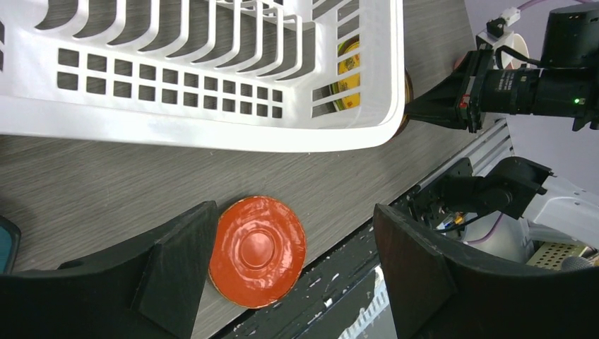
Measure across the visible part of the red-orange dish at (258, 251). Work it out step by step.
Physical span ≈ 11.9 cm
Edge pixels: (247, 307), (271, 197)
Span in pixels = √((271 - 247)² + (307 - 197)²) = 113 px
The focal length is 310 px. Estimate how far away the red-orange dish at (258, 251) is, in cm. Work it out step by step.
Distance from the camera = focal length × physical span / span in pixels = 310 × 11.9 / 113 = 32.6 cm
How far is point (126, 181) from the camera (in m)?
0.280
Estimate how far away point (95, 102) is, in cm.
25.7
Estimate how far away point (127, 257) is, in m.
0.078
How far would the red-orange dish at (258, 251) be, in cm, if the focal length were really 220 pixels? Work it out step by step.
Distance from the camera = focal length × physical span / span in pixels = 220 × 11.9 / 113 = 23.2 cm
